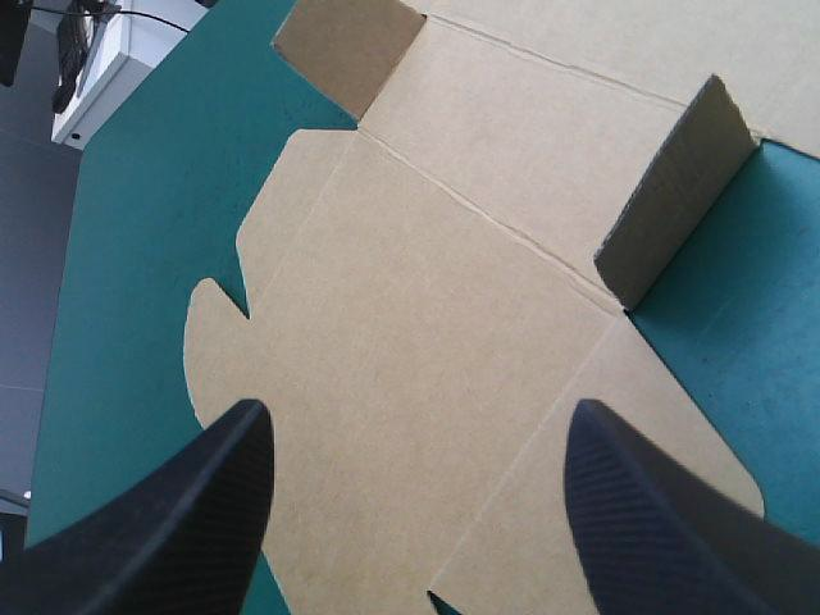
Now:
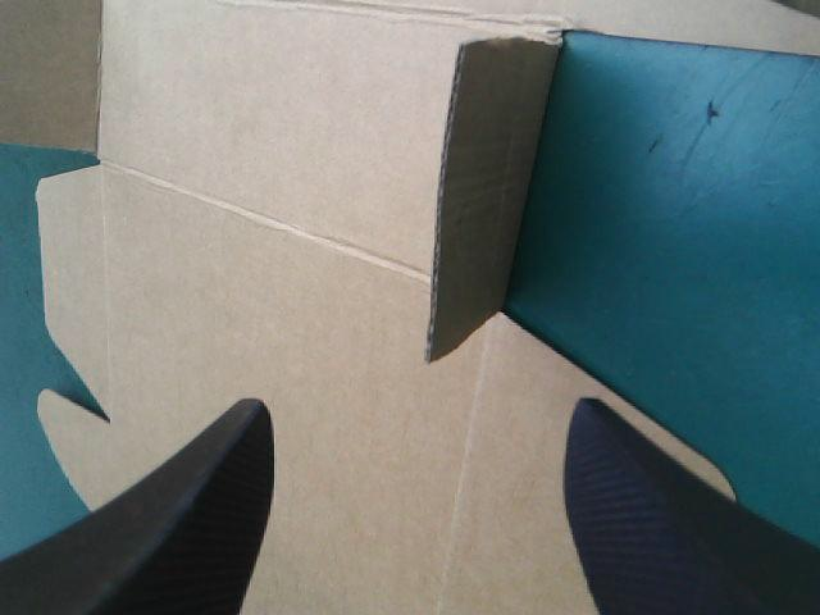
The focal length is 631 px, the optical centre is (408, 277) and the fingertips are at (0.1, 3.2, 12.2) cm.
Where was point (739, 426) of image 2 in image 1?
[788, 456]
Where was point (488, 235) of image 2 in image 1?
[656, 234]
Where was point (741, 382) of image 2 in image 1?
[805, 424]
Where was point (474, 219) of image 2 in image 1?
[654, 210]
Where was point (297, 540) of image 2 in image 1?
[359, 454]
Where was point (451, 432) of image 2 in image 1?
[541, 398]
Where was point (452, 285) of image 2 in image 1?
[614, 251]
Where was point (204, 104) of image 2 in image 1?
[461, 113]
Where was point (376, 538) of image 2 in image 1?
[431, 469]
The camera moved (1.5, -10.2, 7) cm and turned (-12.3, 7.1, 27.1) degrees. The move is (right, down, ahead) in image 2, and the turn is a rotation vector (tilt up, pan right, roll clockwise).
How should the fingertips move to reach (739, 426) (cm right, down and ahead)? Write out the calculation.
Match in image 1: (788, 456)
Lens distortion: small
Without the rotation = (788, 456) rotated by (12.3, -7.1, -27.1) degrees = (694, 155)
Disparity in y = 155 − 426 = -271 px
Pixels from centre = 155 − 277 = -122 px
Depth = (focal length × move down − pixels from centre × move ahead) ÷ disparity = (631 × (-10.2) − (-122) × 7) ÷ (-271) = (-6436.2 − (-854)) ÷ (-271) = -5582.2 ÷ (-271) = 20.6 cm
Right of the camera = (x − centre x) × depth ÷ focal length = (739 − 408) × 20.6 ÷ 631 = 10.8 cm
Down from the camera = (y − centre y) × depth ÷ focal length = (426 − 277) × 20.6 ÷ 631 = 4.9 cm
From the fingertips = (right, down, depth) − fingertips = (10.8, 4.9, 20.6) − (0.1, 3.2, 12.2) = (10.7, 1.7, 8.4) cm
Would the fingertips close on that exact spot? no
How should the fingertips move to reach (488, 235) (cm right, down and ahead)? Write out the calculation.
Match in image 1: (656, 234)
Lens distortion: small
Without the rotation = (656, 234) rotated by (12.3, -7.1, -27.1) degrees = (504, 8)
Disparity in y = 8 − 235 = -227 px
Pixels from centre = 8 − 277 = -269 px
Depth = (focal length × move down − pixels from centre × move ahead) ÷ disparity = (631 × (-10.2) − (-269) × 7) ÷ (-227) = (-6436.2 − (-1883)) ÷ (-227) = -4553.2 ÷ (-227) = 20.1 cm
Right of the camera = (x − centre x) × depth ÷ focal length = (488 − 408) × 20.1 ÷ 631 = 2.5 cm
Down from the camera = (y − centre y) × depth ÷ focal length = (235 − 277) × 20.1 ÷ 631 = -1.3 cm
From the fingertips = (right, down, depth) − fingertips = (2.5, -1.3, 20.1) − (0.1, 3.2, 12.2) = (2.4, -4.5, 7.9) cm
Would the fingertips close on that exact spot? no
